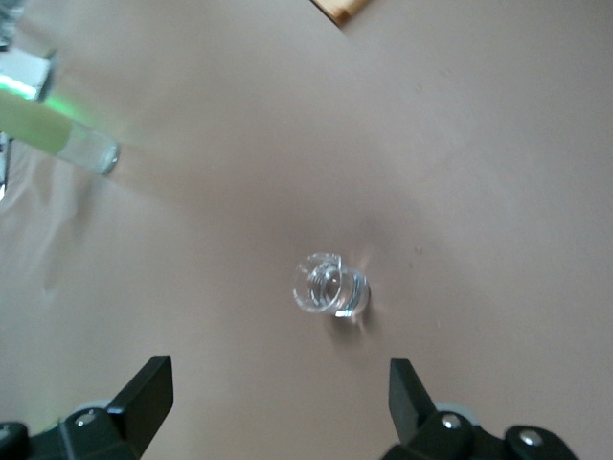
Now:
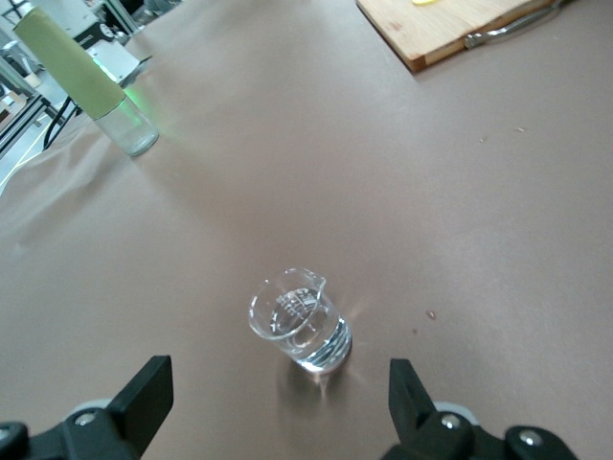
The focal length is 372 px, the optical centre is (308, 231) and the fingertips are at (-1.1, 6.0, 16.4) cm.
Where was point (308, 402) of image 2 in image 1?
[354, 335]
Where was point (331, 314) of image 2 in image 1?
[349, 273]
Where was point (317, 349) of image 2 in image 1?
[349, 301]
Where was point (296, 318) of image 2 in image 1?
[324, 285]
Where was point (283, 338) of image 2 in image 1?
[329, 307]
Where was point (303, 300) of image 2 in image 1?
[325, 271]
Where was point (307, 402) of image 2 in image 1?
[353, 336]
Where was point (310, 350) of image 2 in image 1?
[345, 304]
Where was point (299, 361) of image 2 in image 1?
[338, 312]
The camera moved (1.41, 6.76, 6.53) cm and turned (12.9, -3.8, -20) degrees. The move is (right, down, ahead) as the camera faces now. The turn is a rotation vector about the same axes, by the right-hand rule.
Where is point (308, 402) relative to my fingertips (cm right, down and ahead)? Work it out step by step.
Same point in image 1: (354, 335)
Lens distortion: small
Corrected for the turn = (354, 335) rotated by (-12.9, 3.8, 20) degrees = (326, 448)
Shift in y = 448 - 402 = 46 px
Pixels from centre = 448 - 231 = 217 px
Depth = (focal length * move down - pixels from centre * move ahead) / shift = (372 * 6.76 - 217 * 6.53) / 46 = (2514.72 - 1417.01) / 46 = 1097.71 / 46 = 23.9 cm
Right of the camera = (x - centre x) * depth / focal length = (308 - 308) * 23.9 / 372 = 0.0 cm
Down from the camera = (y - centre y) * depth / focal length = (402 - 231) * 23.9 / 372 = 11.0 cm
From the fingertips = (right, down, depth) - fingertips = (0.0, 11.0, 23.9) - (-1.1, 6.0, 16.4) = (1.1, 5.0, 7.5) cm
Between the fingers? no
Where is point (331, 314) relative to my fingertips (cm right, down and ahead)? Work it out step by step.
Same point in image 1: (349, 273)
Lens distortion: small
Corrected for the turn = (349, 273) rotated by (-12.9, 3.8, 20) degrees = (344, 378)
Shift in y = 378 - 314 = 64 px
Pixels from centre = 378 - 231 = 147 px
Depth = (focal length * move down - pixels from centre * move ahead) / shift = (372 * 6.76 - 147 * 6.53) / 64 = (2514.72 - 959.91) / 64 = 1554.81 / 64 = 24.3 cm
Right of the camera = (x - centre x) * depth / focal length = (331 - 308) * 24.3 / 372 = 1.5 cm
Down from the camera = (y - centre y) * depth / focal length = (314 - 231) * 24.3 / 372 = 5.4 cm
From the fingertips = (right, down, depth) - fingertips = (1.5, 5.4, 24.3) - (-1.1, 6.0, 16.4) = (2.6, -0.6, 7.9) cm
Between the fingers? no
